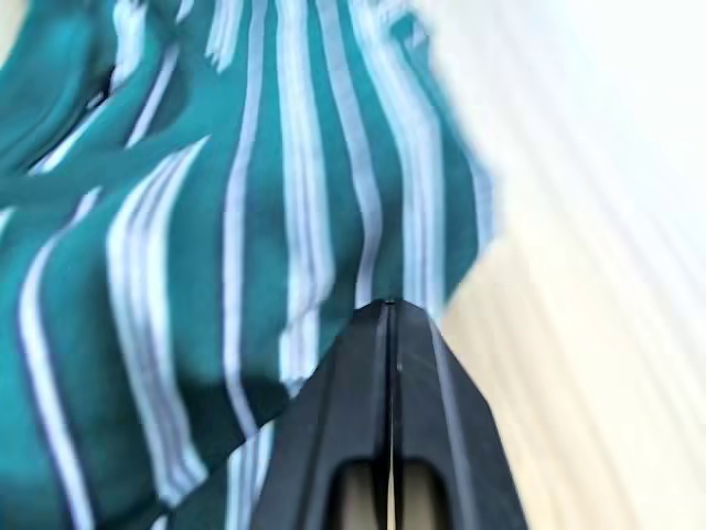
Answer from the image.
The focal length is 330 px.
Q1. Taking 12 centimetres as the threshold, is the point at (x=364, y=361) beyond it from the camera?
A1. no

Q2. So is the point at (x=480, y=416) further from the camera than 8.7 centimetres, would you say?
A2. no

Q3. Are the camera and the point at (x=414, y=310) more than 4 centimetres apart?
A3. yes

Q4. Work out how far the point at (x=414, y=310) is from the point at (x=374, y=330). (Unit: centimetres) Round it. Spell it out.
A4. one centimetre

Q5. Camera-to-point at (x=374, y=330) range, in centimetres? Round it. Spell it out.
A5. seven centimetres

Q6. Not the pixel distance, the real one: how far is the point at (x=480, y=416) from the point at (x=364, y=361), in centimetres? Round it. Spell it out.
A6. two centimetres

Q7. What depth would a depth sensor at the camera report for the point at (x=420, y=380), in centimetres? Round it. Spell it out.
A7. six centimetres

